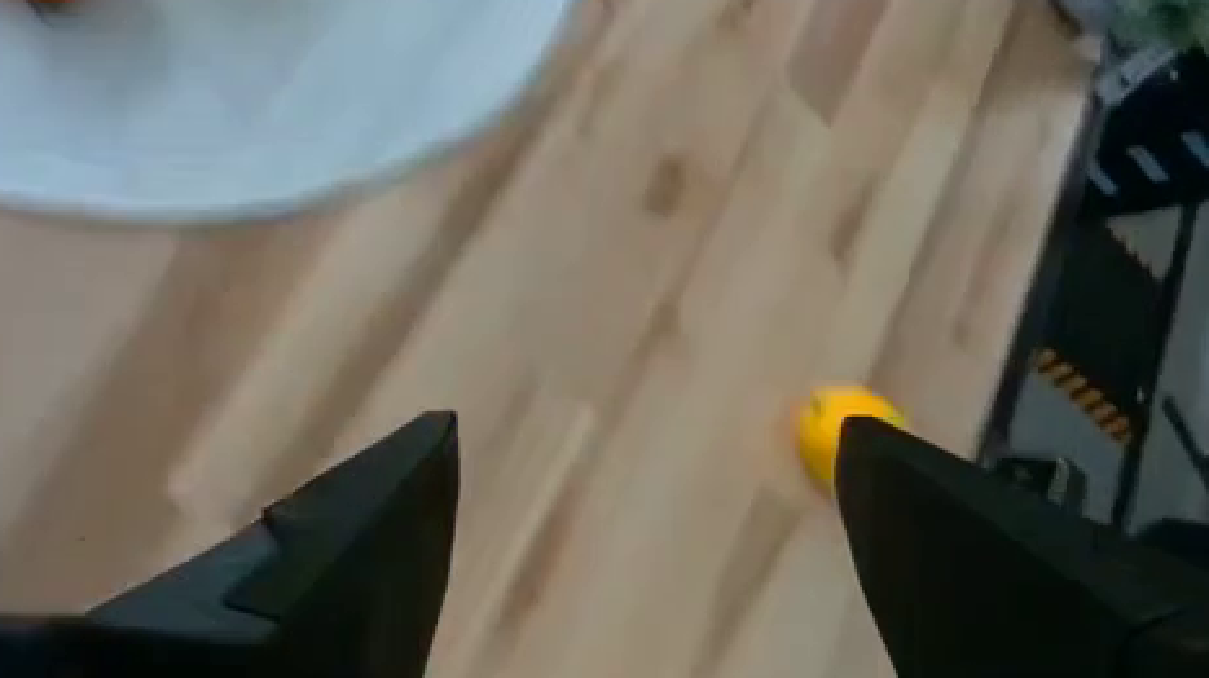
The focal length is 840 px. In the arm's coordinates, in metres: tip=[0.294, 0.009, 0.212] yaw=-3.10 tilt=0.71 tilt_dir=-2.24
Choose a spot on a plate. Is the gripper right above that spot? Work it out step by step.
Plate: pixel (337, 58)
Spot straight below the gripper: (316, 454)
Error right in the picture ≈ -0.001 m
Error up in the picture ≈ 0.151 m
Picture right, in the arm's axes = (cos(yaw), sin(yaw)) = (cos(-3.10), sin(-3.10)) = (-0.999, -0.042)
Picture up, in the arm's axes = (-sin(yaw), cos(yaw)) = (0.042, -0.999)
Move = error right * picture right + error up * picture up = -0.001 * (-0.999, -0.042) + 0.151 * (0.042, -0.999) = (0.007, -0.151) m
Goal = tip + move = (0.294, 0.009) + (0.007, -0.151) = (0.301, -0.142) m
Distance to move = sqrt(0.007^2 + (-0.151)^2) = 0.151 m
Lined up (within 0.02 m)? 0.151 >= 0.02, so no
